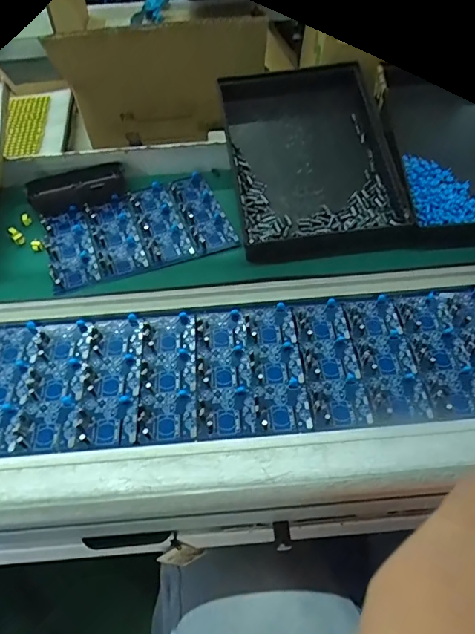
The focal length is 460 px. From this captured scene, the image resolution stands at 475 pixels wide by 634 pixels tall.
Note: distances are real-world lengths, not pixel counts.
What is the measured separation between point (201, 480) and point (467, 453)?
0.651 ft

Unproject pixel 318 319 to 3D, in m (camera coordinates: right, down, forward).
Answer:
(0.078, 0.003, 0.447)

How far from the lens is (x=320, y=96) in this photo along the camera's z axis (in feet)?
1.870

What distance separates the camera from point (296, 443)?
1.176 feet

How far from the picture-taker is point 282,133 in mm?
546

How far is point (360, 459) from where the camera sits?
0.347 meters

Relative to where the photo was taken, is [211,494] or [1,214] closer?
[211,494]

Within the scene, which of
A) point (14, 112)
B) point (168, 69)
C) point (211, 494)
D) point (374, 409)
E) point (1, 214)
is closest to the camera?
point (211, 494)

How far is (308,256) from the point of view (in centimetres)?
48.3

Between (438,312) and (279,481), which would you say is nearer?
(279,481)

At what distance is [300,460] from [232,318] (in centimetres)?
15.7

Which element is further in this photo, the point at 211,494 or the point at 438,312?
the point at 438,312

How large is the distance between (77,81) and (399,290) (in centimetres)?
52.0

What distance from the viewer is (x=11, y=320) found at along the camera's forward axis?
1.486 feet

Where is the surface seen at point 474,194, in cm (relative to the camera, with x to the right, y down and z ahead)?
(27.0, -14.0, 52.9)

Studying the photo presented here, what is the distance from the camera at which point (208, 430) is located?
376mm

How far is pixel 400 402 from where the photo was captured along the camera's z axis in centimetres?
39.0

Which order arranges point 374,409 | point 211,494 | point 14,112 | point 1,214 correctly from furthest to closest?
point 14,112, point 1,214, point 374,409, point 211,494

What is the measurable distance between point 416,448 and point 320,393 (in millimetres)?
86

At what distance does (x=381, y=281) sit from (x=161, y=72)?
1.437 ft

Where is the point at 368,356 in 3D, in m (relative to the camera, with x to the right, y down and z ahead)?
(0.117, 0.035, 0.413)

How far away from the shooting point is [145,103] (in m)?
0.702

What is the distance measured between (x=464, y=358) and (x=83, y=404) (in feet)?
1.104
